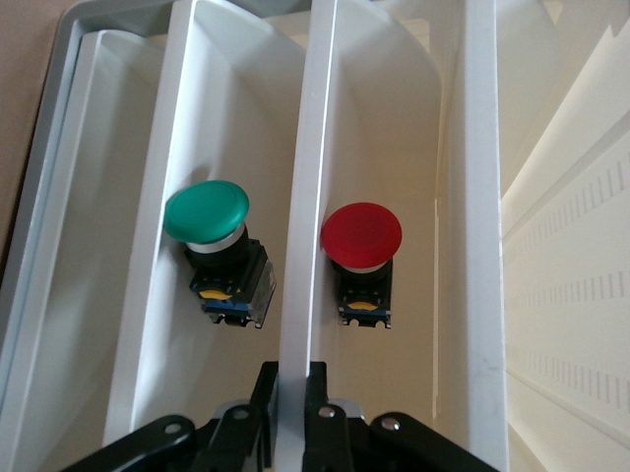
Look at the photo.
- In the camera's view, should the gripper head left or right to get from the red-capped button at (361,235) to the green-capped button at (204,211)?
= left
- When swapping the red-capped button at (361,235) and the green-capped button at (204,211), which object travels toward the left of the frame: the green-capped button at (204,211) or the red-capped button at (361,235)?
= the red-capped button
